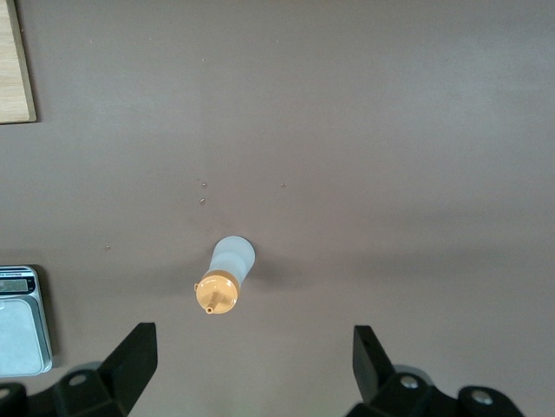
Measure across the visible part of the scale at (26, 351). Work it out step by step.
Physical size ≈ 19.6 cm
Opposite edges: (26, 267), (26, 375)
Size in the image = 375 − 267 = 108 px
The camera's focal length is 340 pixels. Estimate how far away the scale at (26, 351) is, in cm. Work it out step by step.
Depth = focal length × physical size / size in the image = 340 × 19.6 / 108 = 61.7 cm
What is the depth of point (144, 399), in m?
0.64
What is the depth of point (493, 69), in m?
0.52
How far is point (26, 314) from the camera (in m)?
0.57
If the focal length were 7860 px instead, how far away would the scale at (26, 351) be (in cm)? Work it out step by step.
Depth = focal length × physical size / size in the image = 7860 × 19.6 / 108 = 1426.4 cm
